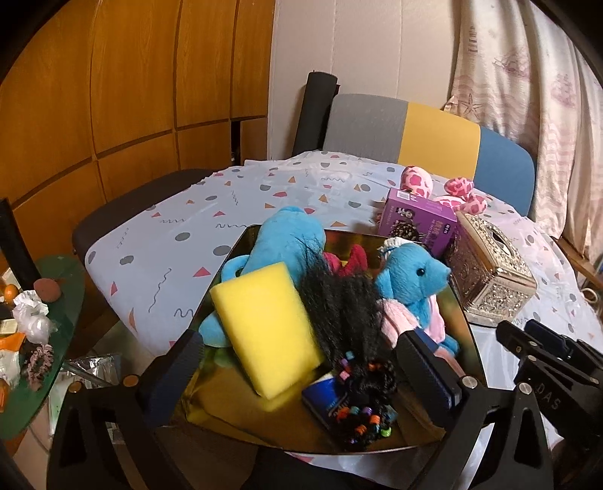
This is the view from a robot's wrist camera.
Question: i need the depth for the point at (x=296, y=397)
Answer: 18.8 cm

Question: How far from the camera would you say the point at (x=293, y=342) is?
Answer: 18.3 cm

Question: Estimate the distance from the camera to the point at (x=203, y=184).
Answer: 62.2 cm

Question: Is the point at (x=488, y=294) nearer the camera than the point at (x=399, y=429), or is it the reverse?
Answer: the point at (x=399, y=429)

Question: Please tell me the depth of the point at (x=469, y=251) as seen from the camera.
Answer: 26.5 cm

